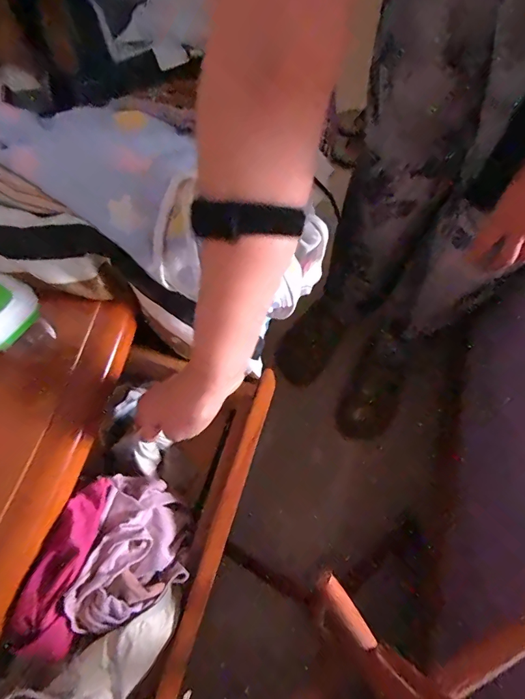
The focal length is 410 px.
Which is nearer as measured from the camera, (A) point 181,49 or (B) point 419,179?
(A) point 181,49

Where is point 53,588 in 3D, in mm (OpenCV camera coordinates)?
(-171, 197, 337)

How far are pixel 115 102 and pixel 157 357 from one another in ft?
0.932

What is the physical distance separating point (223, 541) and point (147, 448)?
4.91 inches

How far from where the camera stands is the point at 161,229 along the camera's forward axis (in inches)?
14.79

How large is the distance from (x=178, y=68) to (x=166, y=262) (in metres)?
0.228

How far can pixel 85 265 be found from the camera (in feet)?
1.291

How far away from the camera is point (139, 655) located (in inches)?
13.90

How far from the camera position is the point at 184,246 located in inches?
15.01

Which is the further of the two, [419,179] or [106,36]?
[419,179]

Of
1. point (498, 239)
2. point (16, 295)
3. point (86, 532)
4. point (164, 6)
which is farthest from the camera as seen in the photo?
point (498, 239)

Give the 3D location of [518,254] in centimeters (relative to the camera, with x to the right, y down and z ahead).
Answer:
(29.9, -11.1, 47.9)

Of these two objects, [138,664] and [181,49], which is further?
[181,49]

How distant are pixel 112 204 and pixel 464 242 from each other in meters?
0.406

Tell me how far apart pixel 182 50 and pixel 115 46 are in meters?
0.073

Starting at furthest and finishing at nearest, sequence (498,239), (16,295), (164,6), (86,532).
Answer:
(498,239) > (164,6) > (86,532) > (16,295)

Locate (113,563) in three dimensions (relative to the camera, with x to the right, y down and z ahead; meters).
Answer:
(-0.131, 0.188, 0.359)

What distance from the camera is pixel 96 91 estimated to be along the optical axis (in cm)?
44.5

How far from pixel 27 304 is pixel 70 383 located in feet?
0.302

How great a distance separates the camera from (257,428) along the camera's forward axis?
1.472 ft

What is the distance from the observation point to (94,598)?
346mm

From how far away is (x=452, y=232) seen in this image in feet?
1.678

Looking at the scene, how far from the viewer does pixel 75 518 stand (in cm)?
37.1
